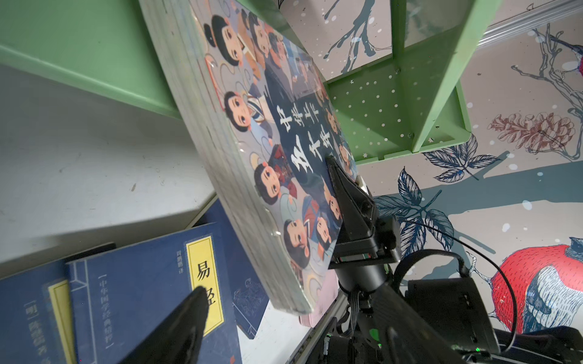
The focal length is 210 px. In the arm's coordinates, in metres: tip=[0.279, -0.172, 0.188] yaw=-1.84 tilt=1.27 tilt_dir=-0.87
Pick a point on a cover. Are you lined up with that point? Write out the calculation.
Cover: pixel (130, 283)
Going straight down, the gripper lands at: (118, 292)
Error right in the image ≈ 0.007 m
Error up in the image ≈ 0.005 m
Image right, in the arm's axes = (cos(yaw), sin(yaw)) = (cos(-1.84), sin(-1.84)) = (-0.266, -0.964)
Image up, in the arm's axes = (-sin(yaw), cos(yaw)) = (0.964, -0.266)
Move = error right * image right + error up * image up = 0.007 * (-0.266, -0.964) + 0.005 * (0.964, -0.266) = (0.003, -0.008) m
Goal = tip + move = (0.279, -0.172) + (0.003, -0.008) = (0.282, -0.180) m
Length of the move = sqrt(0.003^2 + (-0.008)^2) = 0.009 m
Lined up (within 0.02 m)? 0.009 < 0.02, so yes
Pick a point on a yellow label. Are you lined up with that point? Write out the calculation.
Yellow label: pixel (199, 249)
Going straight down, the gripper lands at: (118, 292)
Error right in the image ≈ 0.065 m
Error up in the image ≈ 0.036 m
Image right, in the arm's axes = (cos(yaw), sin(yaw)) = (cos(-1.84), sin(-1.84)) = (-0.266, -0.964)
Image up, in the arm's axes = (-sin(yaw), cos(yaw)) = (0.964, -0.266)
Move = error right * image right + error up * image up = 0.065 * (-0.266, -0.964) + 0.036 * (0.964, -0.266) = (0.017, -0.072) m
Goal = tip + move = (0.279, -0.172) + (0.017, -0.072) = (0.296, -0.244) m
Length of the move = sqrt(0.017^2 + (-0.072)^2) = 0.074 m
Lined up (within 0.02 m)? 0.074 >= 0.02, so no
